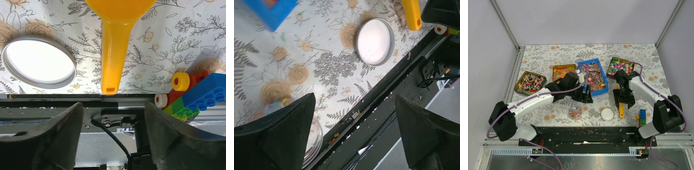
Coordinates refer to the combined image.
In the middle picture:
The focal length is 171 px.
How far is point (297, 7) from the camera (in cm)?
23.4
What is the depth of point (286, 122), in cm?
9.0
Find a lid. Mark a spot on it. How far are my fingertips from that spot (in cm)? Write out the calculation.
Where the fingertips would meet: pixel (354, 98), depth ≈ 14.9 cm
Lid: pixel (375, 41), depth ≈ 31.3 cm
Forward = object depth − fingertip depth = 31.3 − 14.9 = 16.4 cm
Right of the fingertips ≈ 3.6 cm
Down from the fingertips ≈ -8.2 cm
Straight-line distance = √(forward² + right² + down²) = √(16.4² + 3.6² + (-8.2)²) = 18.7 cm
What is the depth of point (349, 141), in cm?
33.2
